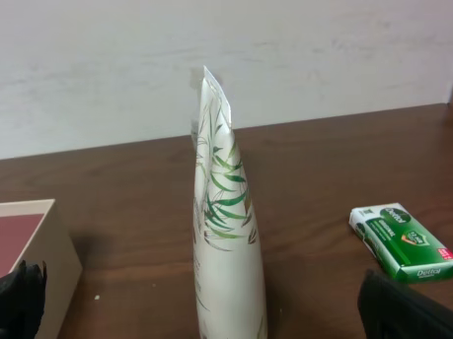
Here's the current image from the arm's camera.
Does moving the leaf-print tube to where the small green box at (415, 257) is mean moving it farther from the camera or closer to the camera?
farther

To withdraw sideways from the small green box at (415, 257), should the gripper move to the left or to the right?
left

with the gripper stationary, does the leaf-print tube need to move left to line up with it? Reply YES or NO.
YES

